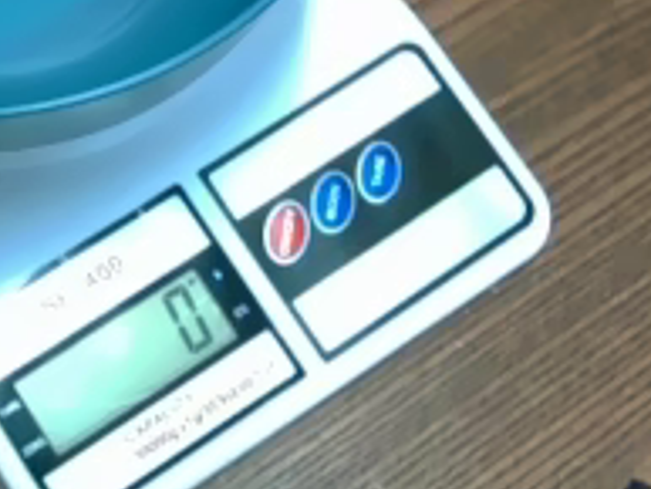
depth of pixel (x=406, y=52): 292 millimeters
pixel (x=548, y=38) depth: 325 millimeters
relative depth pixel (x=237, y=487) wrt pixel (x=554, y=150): -42 millimeters
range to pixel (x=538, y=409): 295 millimeters
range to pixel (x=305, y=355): 271 millimeters
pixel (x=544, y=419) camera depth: 294 millimeters
